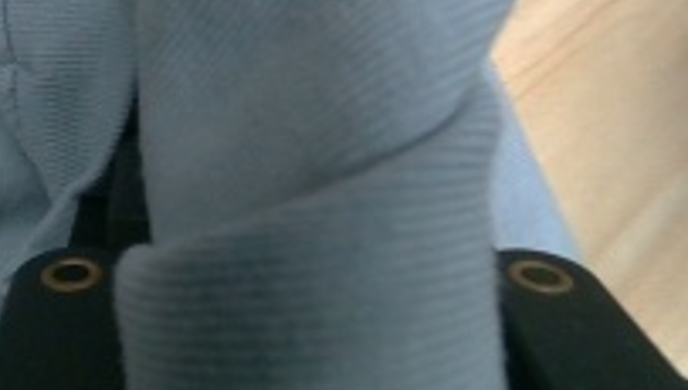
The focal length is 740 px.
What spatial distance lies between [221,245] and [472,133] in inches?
0.92

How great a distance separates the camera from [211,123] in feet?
0.232

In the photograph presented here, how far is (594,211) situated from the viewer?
0.449 ft

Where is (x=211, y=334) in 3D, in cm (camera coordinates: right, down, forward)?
(-1.1, 1.1, 6.0)

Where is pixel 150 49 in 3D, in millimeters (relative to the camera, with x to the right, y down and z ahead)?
(-20, -15, 73)

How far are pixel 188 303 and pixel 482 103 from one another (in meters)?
0.031

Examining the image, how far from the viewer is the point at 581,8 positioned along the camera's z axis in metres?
0.141

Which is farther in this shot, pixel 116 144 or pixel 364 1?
pixel 116 144

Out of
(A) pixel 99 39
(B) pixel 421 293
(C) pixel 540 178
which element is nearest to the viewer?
(B) pixel 421 293

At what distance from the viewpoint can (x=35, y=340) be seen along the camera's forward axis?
6.8cm

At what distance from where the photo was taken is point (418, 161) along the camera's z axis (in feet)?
0.206

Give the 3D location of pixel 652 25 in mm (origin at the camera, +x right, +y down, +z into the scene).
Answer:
(55, -31, 144)

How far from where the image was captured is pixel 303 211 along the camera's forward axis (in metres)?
0.060

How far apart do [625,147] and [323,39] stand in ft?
0.293

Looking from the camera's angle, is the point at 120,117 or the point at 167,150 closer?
the point at 167,150

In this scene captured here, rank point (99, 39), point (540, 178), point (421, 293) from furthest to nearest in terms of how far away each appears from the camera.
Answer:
point (540, 178)
point (99, 39)
point (421, 293)

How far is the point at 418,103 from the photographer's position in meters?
0.064

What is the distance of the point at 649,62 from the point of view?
0.468 ft

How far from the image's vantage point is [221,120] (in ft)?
0.230

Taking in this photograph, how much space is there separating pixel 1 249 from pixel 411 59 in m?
0.068

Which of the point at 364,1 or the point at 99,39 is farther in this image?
the point at 99,39

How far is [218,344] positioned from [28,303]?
1.01 inches
